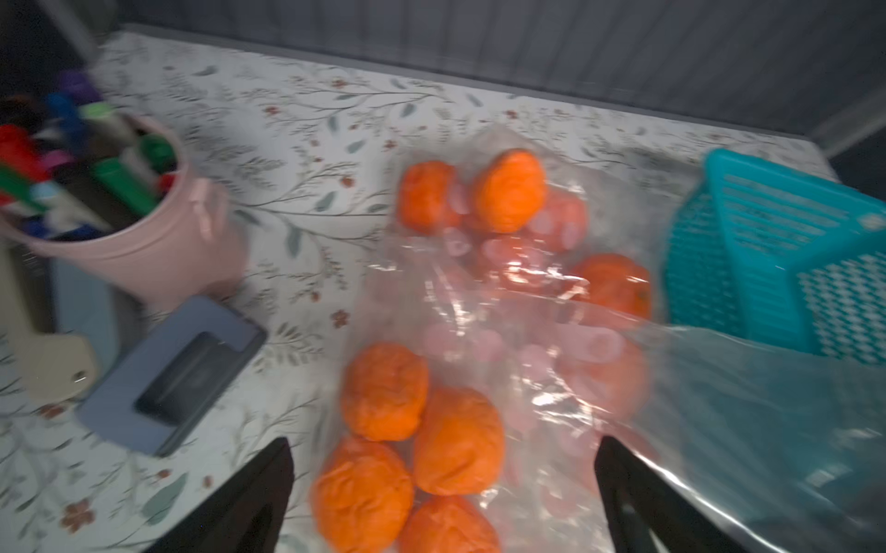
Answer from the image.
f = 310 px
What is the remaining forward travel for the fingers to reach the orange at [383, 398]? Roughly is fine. 4 in
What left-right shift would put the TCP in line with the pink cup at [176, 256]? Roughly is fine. Left by 7 in
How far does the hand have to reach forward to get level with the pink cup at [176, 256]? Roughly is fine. 5 in
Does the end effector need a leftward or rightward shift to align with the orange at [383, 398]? Left
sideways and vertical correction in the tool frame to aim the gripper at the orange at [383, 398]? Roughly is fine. Left by 2 in / down by 3 in
